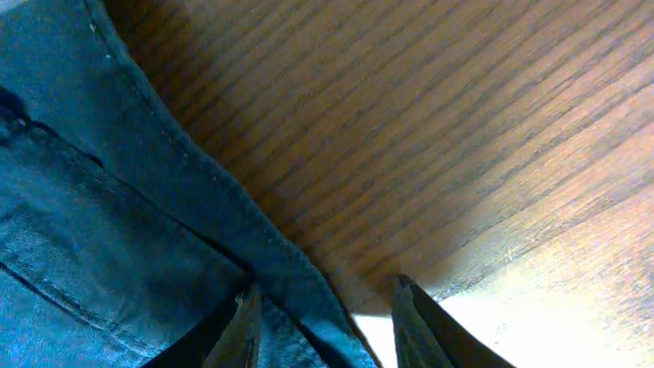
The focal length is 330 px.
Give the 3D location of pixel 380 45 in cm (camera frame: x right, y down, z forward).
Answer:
(1.4, -3.4, 8.2)

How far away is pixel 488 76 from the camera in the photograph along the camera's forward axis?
3.26 inches

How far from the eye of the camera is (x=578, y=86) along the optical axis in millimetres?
82

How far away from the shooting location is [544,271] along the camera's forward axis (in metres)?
0.093

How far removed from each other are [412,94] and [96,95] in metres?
0.080

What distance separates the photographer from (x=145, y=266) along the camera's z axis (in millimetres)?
91

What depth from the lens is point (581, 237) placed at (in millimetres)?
91

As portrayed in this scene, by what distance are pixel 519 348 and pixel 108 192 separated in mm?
125

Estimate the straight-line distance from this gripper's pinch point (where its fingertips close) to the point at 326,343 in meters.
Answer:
0.014

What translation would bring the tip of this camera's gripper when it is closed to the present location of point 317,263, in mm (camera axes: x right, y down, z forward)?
(-2, -12, 1)

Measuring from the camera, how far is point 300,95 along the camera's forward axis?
86 mm

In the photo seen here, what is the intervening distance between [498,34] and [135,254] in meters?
0.110

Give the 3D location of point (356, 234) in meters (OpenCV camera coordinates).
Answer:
(0.009, 0.015, 0.093)

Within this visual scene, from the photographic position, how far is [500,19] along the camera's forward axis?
8.0 centimetres

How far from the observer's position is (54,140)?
3.30 inches

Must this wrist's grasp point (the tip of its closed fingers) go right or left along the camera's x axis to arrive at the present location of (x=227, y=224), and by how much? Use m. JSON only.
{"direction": "left", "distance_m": 0.026}

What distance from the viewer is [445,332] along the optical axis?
2.55 inches

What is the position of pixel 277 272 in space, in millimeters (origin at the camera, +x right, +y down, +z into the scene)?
(-13, 25, 93)

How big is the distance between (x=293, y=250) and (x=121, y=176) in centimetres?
4.9

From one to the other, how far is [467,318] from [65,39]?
0.130 meters

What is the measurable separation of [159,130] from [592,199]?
0.381ft
